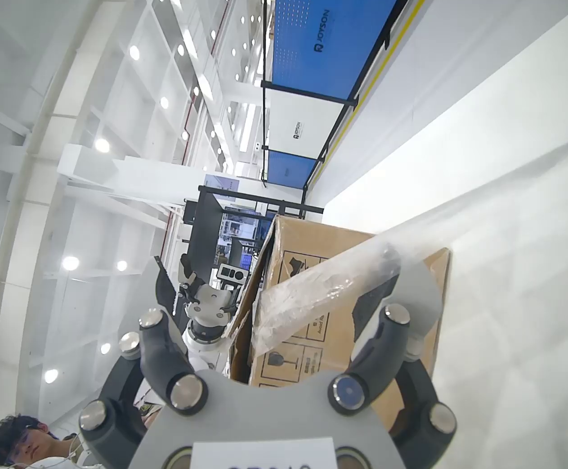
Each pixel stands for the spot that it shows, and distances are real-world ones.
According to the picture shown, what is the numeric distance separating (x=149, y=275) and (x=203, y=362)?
384mm

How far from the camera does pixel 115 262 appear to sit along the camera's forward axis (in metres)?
4.242

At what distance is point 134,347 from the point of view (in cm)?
7.2

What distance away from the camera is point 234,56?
5230 millimetres

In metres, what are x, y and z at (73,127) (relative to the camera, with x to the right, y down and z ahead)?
(-2.848, -1.443, 2.660)

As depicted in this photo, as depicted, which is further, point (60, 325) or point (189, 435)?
point (60, 325)

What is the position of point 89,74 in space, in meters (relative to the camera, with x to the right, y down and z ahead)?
(-2.686, -2.211, 2.659)

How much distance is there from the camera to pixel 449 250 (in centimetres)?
18.3

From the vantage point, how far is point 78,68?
2635 mm

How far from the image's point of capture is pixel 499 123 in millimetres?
150

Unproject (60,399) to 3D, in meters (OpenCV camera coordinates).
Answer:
(-3.910, 2.889, 3.315)

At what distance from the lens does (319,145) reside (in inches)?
101.54

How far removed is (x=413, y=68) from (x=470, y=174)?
1343 millimetres

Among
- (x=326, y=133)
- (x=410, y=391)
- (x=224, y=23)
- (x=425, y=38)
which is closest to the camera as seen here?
(x=410, y=391)

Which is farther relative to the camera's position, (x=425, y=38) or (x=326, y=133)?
(x=326, y=133)

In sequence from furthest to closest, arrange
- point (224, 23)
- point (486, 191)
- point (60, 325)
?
point (224, 23), point (60, 325), point (486, 191)

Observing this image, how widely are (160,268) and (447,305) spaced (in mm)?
217

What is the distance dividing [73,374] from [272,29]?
595.4cm

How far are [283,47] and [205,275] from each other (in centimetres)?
179.0

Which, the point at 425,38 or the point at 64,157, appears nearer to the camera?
the point at 425,38

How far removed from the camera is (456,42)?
794mm

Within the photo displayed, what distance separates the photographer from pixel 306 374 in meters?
0.177

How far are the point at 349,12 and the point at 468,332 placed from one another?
187.3cm
